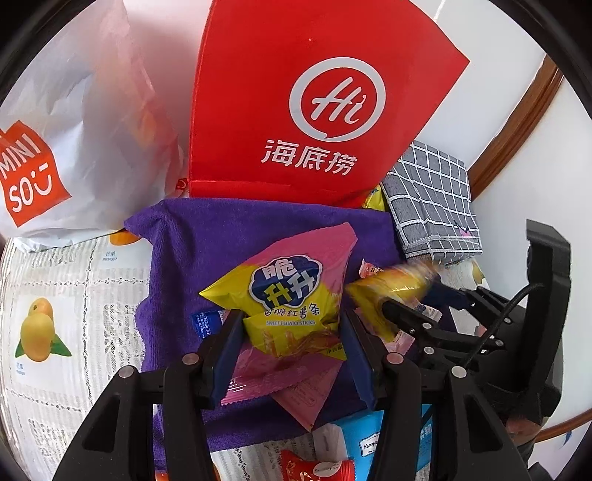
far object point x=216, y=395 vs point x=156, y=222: point x=156, y=222
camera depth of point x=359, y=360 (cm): 7.7
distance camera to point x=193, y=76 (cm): 18.5
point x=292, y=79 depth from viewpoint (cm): 12.6
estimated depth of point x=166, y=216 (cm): 17.5
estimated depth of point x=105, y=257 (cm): 17.0
